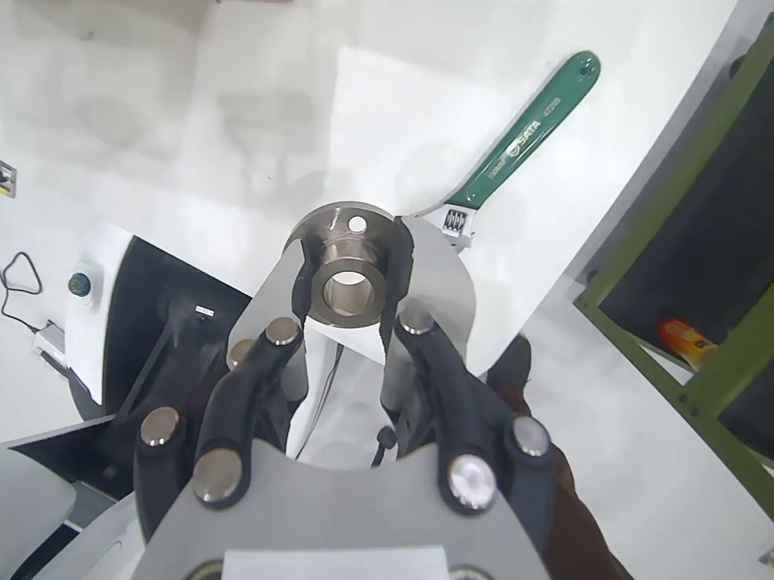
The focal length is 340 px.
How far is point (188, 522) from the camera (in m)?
0.053
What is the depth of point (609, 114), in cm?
19.1
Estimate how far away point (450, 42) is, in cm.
19.8
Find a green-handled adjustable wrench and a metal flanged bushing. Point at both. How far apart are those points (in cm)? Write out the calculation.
Green-handled adjustable wrench: at (575, 79), depth ≈ 18.3 cm
Metal flanged bushing: at (344, 236), depth ≈ 12.1 cm
Gap across the image ≈ 16.0 cm
Depth gap = 18.3 - 12.1 = 6.2 cm
Distance = √(gap across the image² + depth gap²) = √(16.0² + 6.2²) = 17.2 cm
